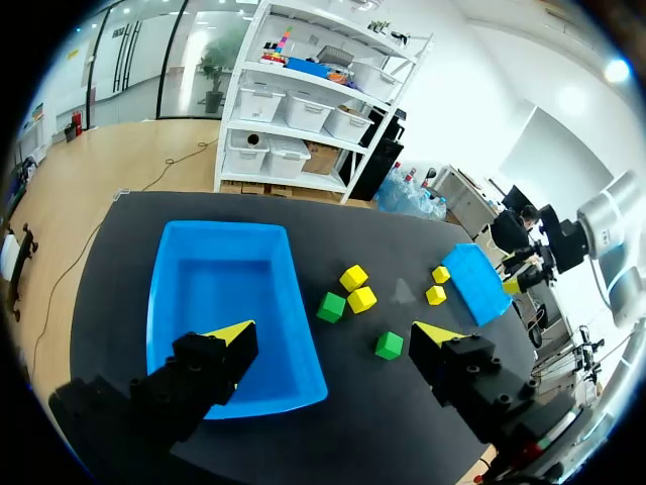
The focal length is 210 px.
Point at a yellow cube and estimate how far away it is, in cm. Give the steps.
Location: (361, 298)
Edges: (350, 306), (371, 293)
Apparent size = √((371 − 350)² + (306 − 293)²) = 25 px
True size ≈ 4.0 cm
Distance = focal length × true size ÷ apparent size = 210 × 4.0 ÷ 25 = 33.6 cm
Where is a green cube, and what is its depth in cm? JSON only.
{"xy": [389, 344], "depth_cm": 27.9}
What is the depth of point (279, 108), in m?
1.34
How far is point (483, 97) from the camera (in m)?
1.77
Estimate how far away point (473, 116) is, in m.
2.00
